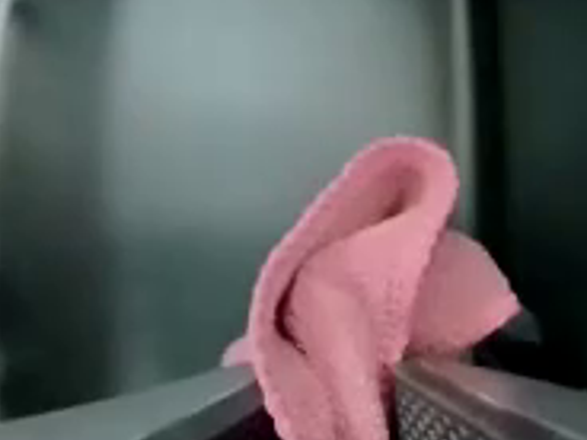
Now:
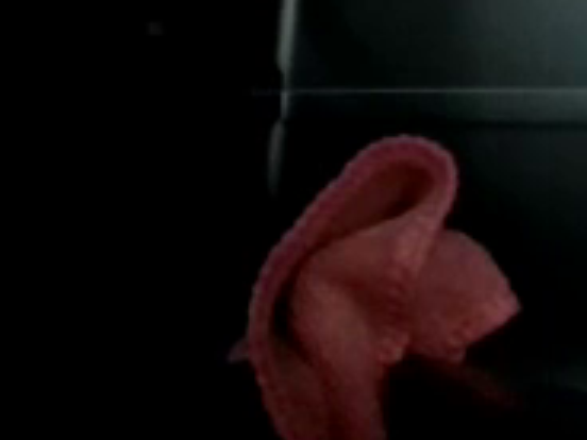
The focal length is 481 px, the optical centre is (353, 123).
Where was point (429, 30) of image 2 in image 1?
[70, 377]
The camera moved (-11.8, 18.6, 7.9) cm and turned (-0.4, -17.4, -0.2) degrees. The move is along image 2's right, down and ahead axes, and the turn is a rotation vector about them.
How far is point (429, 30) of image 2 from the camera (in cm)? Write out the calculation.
Same point in image 1: (70, 377)
Lens distortion: too large to triangulate
Estimated depth ≈ 19.9 cm
